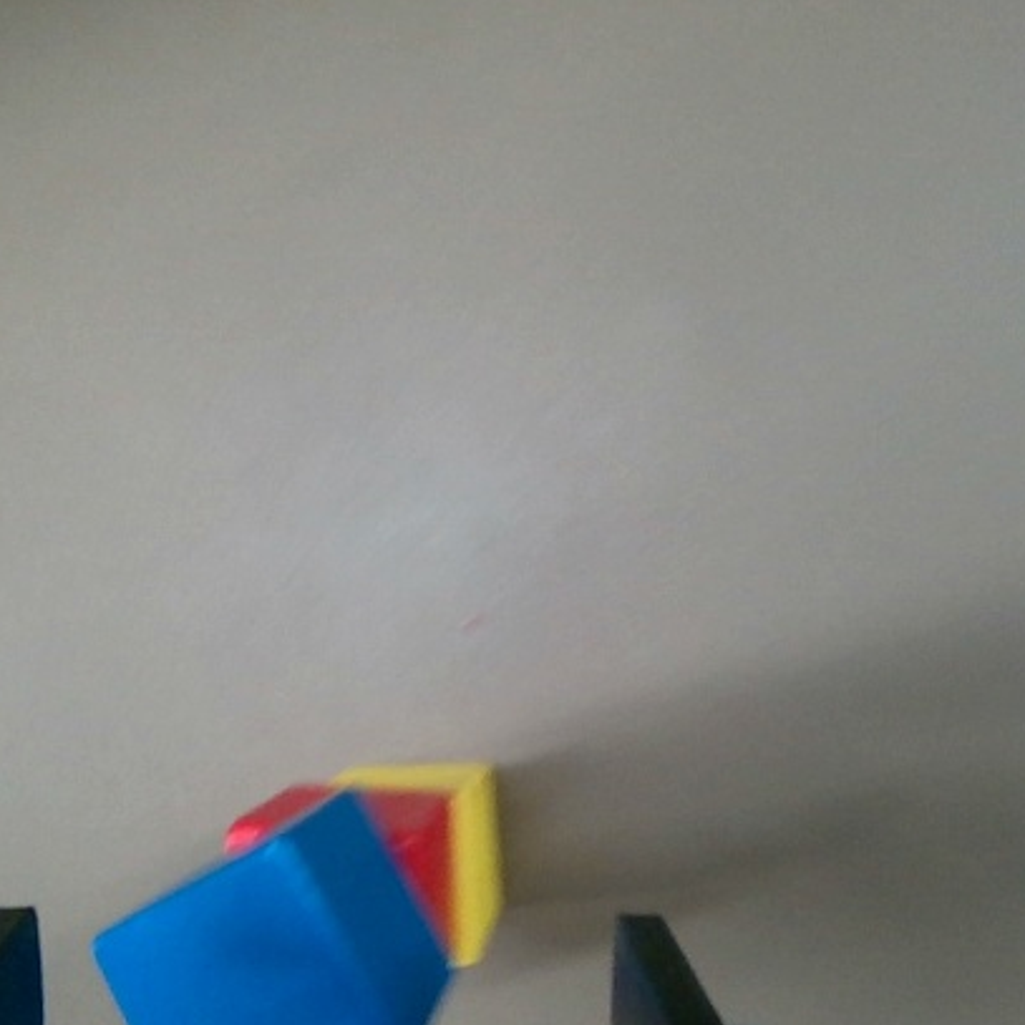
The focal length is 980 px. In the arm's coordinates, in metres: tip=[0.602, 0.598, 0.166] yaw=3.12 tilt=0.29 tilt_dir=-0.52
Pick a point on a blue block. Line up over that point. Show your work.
Blue block: at (280, 983)
Going straight down, the gripper lands at: (352, 923)
Error right in the image ≈ -0.012 m
Error up in the image ≈ -0.009 m
Image right, in the arm's axes = (cos(yaw), sin(yaw)) = (cos(3.12), sin(3.12)) = (-1.000, 0.022)
Image up, in the arm's axes = (-sin(yaw), cos(yaw)) = (-0.022, -1.000)
Move = error right × image right + error up × image up = -0.012 × (-1.000, 0.022) + (-0.009) × (-0.022, -1.000) = (0.012, 0.009) m
Goal = tip + move = (0.602, 0.598) + (0.012, 0.009) = (0.614, 0.607) m
Length of the move = √(0.012² + 0.009²) = 0.015 m
Lined up before the move (within 0.02 m)? 0.015 < 0.02, so yes
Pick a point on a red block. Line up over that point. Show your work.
Red block: at (414, 819)
Going straight down, the gripper lands at: (352, 923)
Error right in the image ≈ -0.007 m, after correcting for the viewing angle (in raw pixels, the point is right of the landing spot)
Error up in the image ≈ 0.002 m
Image right, in the arm's axes = (cos(yaw), sin(yaw)) = (cos(3.12), sin(3.12)) = (-1.000, 0.022)
Image up, in the arm's axes = (-sin(yaw), cos(yaw)) = (-0.022, -1.000)
Move = error right × image right + error up × image up = -0.007 × (-1.000, 0.022) + 0.002 × (-0.022, -1.000) = (0.007, -0.002) m
Goal = tip + move = (0.602, 0.598) + (0.007, -0.002) = (0.609, 0.596) m
Length of the move = √(0.007² + (-0.002)²) = 0.007 m
Lined up before the move (within 0.02 m)? 0.007 < 0.02, so yes
